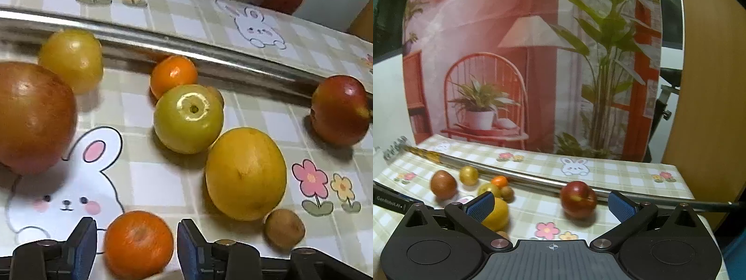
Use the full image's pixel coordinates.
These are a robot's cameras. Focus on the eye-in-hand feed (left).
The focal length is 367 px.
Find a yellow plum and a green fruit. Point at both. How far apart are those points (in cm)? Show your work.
Yellow plum: at (71, 60), depth ~ 23.0 cm
Green fruit: at (189, 118), depth ~ 23.2 cm
Gap in the image plane ~ 8.4 cm
Depth gap = 23.2 - 23.0 = 0.2 cm
Straight-line distance = sqrt(gap in the image plane**2 + depth gap**2) = sqrt(8.4**2 + 0.2**2) = 8.4 cm
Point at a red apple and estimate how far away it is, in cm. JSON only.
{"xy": [340, 110], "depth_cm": 28.3}
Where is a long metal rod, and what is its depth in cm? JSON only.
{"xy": [117, 36], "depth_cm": 27.7}
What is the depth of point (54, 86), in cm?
18.9
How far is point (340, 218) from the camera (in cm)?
27.2
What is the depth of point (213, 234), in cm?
23.0
